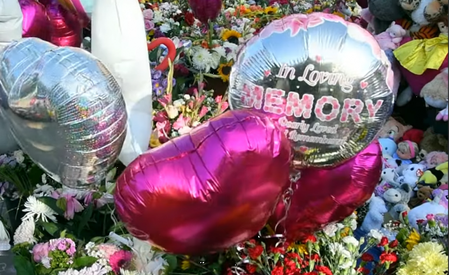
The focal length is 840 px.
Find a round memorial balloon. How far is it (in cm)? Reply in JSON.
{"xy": [316, 85], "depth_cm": 202.3}
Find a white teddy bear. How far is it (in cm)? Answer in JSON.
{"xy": [374, 215], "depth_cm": 277.5}
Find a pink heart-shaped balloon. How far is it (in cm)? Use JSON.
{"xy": [207, 184], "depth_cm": 190.4}
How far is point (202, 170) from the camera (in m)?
1.903
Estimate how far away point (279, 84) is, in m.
2.031
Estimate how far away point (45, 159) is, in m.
2.203
